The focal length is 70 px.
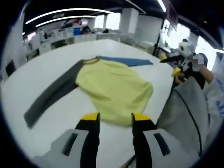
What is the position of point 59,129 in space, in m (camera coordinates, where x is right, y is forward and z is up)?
(-0.162, 0.138, -0.138)

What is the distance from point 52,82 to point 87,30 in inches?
96.48

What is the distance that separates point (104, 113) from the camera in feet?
0.675

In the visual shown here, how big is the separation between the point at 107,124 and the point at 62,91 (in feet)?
0.686

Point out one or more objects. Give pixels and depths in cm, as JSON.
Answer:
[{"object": "white tabletop", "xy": [52, 63], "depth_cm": 39.6}, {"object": "yellow raglan shirt", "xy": [114, 91], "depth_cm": 28.1}]

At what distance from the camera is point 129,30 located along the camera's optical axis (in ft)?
11.460

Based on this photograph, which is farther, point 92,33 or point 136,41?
point 136,41

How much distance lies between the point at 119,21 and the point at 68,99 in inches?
199.93

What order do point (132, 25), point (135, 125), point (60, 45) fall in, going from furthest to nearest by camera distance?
point (132, 25)
point (60, 45)
point (135, 125)

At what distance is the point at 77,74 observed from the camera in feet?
1.085

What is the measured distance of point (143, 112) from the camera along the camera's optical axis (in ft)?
0.765

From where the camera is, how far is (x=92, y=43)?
0.831 m

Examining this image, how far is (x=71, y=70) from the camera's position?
0.347 m

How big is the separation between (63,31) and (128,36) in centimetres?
299.0

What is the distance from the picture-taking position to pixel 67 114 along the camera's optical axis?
0.596 feet

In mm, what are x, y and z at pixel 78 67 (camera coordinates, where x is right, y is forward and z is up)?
(-201, 375, 81)

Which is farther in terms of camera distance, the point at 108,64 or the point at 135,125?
the point at 108,64

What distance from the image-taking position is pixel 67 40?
217.0 cm
